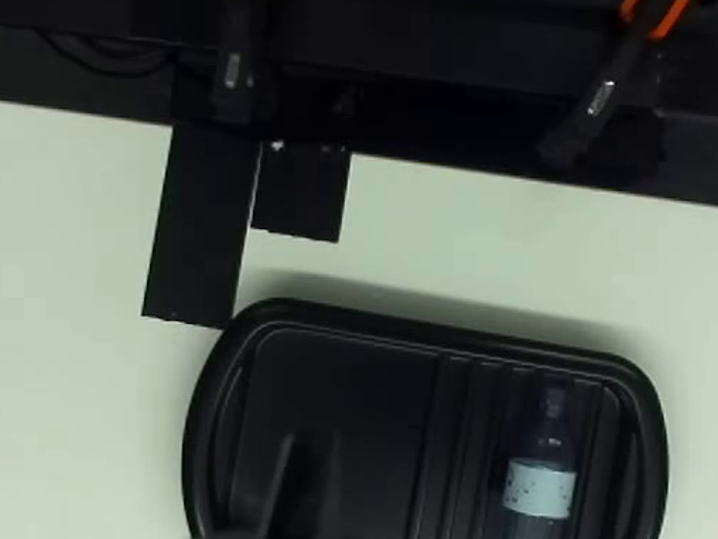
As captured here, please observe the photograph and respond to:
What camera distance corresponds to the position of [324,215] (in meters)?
0.586

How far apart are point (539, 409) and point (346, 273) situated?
0.428 feet

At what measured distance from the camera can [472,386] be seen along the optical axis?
0.571 m

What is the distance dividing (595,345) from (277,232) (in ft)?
0.620

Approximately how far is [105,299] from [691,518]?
35.2 cm

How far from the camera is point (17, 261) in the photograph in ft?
1.950

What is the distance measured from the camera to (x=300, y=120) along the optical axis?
0.601 metres

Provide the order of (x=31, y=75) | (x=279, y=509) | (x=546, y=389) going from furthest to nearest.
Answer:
(x=31, y=75)
(x=546, y=389)
(x=279, y=509)

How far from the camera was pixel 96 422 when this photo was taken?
1.930ft

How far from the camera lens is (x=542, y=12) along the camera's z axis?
576 millimetres

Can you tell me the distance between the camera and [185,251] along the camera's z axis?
58.9cm

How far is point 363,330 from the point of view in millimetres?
565

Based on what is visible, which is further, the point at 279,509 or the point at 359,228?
the point at 359,228

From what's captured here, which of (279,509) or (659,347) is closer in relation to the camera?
(279,509)

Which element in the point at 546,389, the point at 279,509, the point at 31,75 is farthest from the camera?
the point at 31,75

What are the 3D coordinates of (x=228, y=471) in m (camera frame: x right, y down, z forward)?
(-0.072, 0.112, 0.573)

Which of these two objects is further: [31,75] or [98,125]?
[31,75]

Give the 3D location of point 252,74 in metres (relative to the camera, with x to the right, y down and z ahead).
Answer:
(-0.054, -0.099, 0.542)

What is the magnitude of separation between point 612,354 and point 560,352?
28mm

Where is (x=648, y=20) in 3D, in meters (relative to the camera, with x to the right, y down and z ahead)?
(0.149, -0.128, 0.536)

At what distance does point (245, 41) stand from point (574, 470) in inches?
11.06

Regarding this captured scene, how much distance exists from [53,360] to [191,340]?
79mm

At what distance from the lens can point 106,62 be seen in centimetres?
139.8
